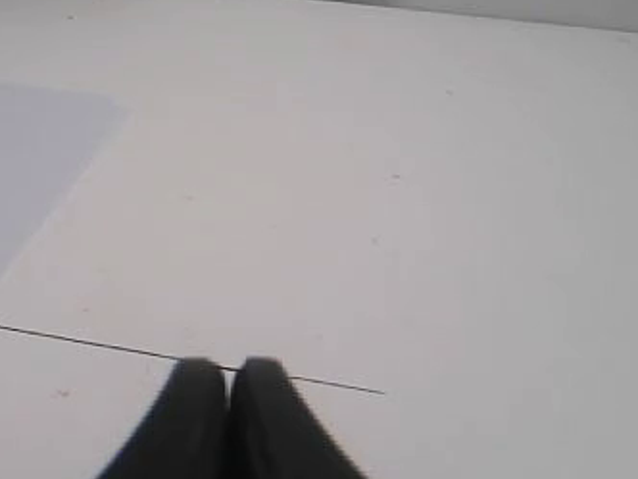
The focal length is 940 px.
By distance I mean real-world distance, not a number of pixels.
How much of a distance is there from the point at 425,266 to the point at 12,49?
31.3 cm

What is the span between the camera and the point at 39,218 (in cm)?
43.9

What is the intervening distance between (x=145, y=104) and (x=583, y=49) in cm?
29.8

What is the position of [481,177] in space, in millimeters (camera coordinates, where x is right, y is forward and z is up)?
(83, 504, 32)

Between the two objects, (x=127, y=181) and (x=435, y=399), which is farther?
(x=127, y=181)

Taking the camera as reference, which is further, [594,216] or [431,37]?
[431,37]

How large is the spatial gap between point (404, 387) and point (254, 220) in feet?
0.401

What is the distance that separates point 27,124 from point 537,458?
31.8 centimetres

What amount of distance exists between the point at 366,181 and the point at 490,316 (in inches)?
4.32

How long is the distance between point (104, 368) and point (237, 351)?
53 millimetres

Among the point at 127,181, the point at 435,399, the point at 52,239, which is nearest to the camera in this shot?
the point at 435,399

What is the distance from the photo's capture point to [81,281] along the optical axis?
0.405m

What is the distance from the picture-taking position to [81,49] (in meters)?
0.592

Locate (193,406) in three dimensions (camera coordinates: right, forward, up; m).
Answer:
(-0.013, 0.100, -0.018)

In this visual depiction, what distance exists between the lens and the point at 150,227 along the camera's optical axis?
0.442 meters

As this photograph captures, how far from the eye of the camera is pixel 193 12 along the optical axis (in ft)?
2.143

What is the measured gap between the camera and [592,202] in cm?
49.2

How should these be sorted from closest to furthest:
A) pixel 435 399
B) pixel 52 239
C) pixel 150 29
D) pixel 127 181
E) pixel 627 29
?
pixel 435 399, pixel 52 239, pixel 127 181, pixel 150 29, pixel 627 29

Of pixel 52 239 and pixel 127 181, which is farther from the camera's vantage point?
pixel 127 181

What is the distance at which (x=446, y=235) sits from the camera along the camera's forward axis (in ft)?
1.506

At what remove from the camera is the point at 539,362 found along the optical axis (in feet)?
1.292

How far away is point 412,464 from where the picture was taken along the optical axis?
344 mm

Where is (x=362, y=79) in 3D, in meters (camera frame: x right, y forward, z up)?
(0.026, 0.587, 0.098)
